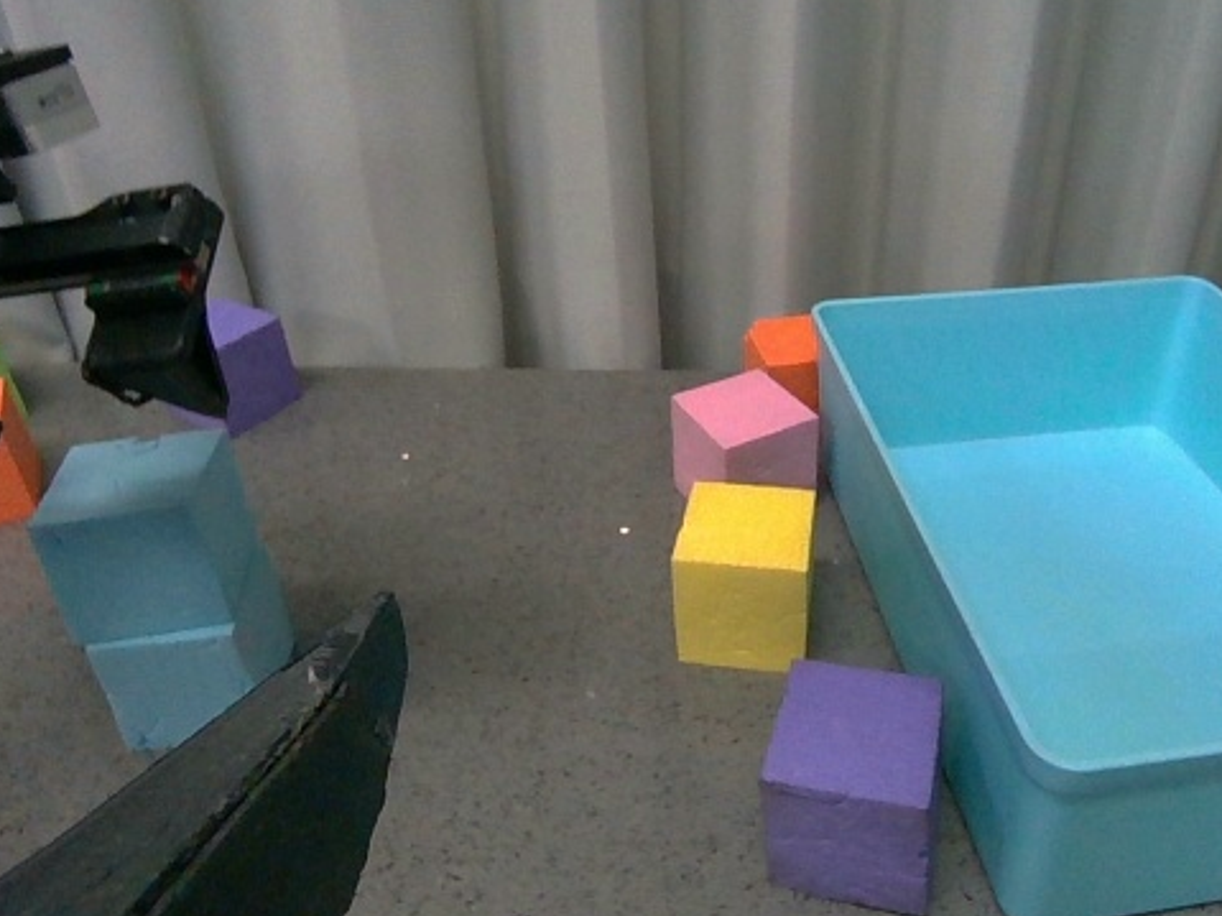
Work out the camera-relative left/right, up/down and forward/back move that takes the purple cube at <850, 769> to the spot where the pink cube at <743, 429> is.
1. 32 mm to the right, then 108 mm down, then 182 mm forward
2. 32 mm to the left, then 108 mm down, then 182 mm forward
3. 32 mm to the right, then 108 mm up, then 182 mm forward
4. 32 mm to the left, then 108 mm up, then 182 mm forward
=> 4
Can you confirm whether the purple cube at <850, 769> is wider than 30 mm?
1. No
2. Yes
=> 2
